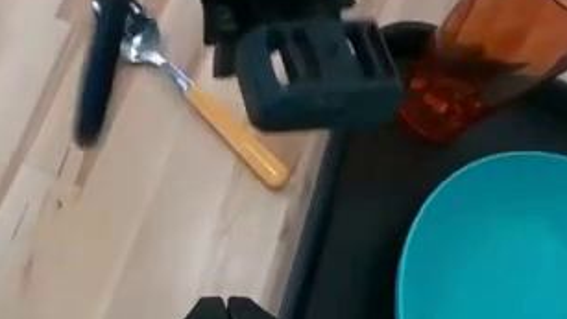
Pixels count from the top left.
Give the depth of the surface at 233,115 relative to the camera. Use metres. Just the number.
0.442
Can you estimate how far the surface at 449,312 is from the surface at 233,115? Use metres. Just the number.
0.204
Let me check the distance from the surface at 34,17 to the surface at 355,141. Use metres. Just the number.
0.252
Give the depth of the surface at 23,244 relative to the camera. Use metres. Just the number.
0.350
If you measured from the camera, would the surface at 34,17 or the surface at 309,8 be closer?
surface at 309,8
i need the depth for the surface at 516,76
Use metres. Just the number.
0.410
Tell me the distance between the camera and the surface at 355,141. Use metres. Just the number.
0.466
